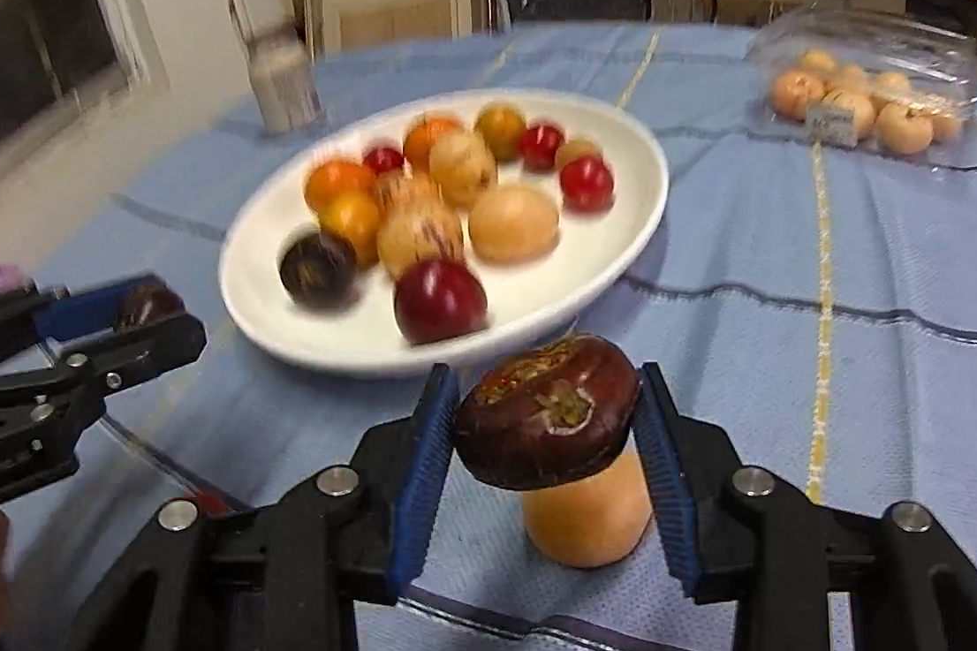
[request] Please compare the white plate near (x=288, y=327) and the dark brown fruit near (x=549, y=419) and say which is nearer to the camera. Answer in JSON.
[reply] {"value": "dark brown fruit"}
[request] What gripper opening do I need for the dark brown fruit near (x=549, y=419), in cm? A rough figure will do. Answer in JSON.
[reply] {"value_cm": 4}
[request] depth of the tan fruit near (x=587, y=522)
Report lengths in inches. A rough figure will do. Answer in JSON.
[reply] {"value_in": 6}
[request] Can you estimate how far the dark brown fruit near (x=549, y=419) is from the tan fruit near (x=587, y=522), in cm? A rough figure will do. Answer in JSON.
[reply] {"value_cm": 7}
